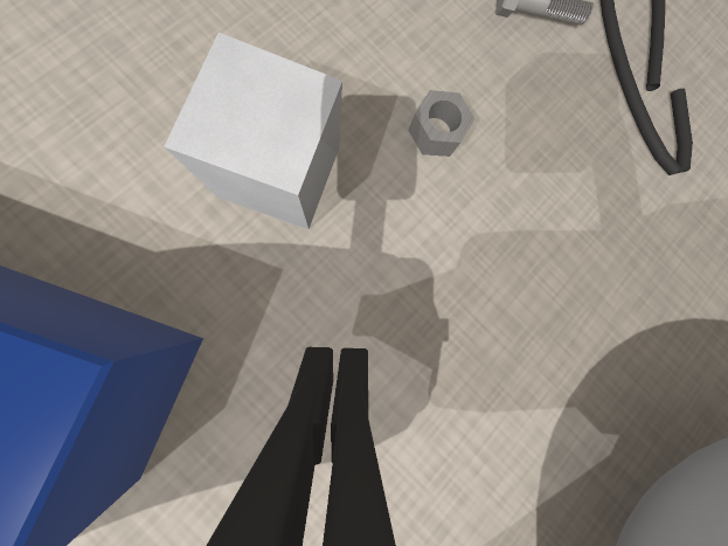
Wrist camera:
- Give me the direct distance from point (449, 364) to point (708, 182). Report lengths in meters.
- Roughly 0.187 m in a straight line.
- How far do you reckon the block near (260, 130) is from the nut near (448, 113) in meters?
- It comes to 0.098 m.
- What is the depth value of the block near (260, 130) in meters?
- The camera is 0.097 m from the block near (260, 130).
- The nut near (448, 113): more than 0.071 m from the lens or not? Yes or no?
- Yes
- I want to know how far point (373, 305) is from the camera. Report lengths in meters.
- Close to 0.140 m.
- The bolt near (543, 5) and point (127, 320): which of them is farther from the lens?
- The bolt near (543, 5) is the more distant one.
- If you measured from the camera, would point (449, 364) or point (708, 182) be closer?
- It's point (449, 364).
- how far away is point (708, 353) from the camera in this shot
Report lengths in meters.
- It's roughly 0.155 m from the lens.
